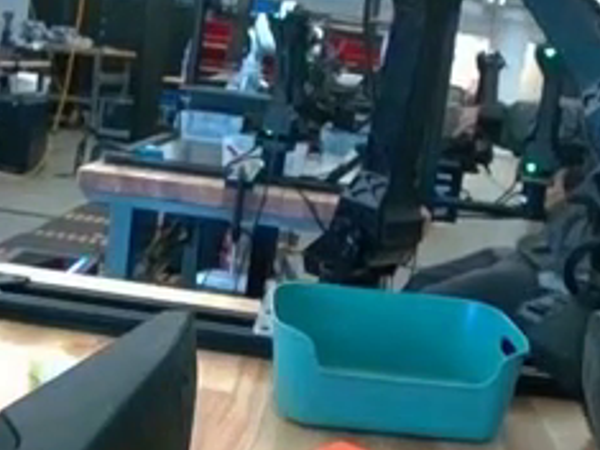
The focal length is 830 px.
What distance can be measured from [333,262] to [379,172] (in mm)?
97

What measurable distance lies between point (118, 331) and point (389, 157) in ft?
0.979

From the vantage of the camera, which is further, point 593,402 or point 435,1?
point 435,1

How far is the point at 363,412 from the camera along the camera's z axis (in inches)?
24.40

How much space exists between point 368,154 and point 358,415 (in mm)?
248

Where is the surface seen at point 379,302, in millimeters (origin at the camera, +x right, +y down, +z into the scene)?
(71, 69, 738)

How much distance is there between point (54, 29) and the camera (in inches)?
195.69

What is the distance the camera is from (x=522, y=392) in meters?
0.762

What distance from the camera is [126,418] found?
79 millimetres

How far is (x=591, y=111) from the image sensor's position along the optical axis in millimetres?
598

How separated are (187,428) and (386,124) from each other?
655 millimetres

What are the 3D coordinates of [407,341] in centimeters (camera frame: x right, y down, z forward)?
(9.6, 10.3, 73.7)

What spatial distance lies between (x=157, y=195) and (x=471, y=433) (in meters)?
1.254

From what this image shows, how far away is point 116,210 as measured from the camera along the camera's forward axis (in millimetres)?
1821

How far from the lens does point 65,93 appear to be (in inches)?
201.55

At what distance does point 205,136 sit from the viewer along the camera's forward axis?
7.774 ft

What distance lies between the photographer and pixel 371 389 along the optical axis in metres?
0.612

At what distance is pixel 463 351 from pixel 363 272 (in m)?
0.116

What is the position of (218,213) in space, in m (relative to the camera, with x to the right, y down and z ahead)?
(-0.171, -0.025, 1.768)
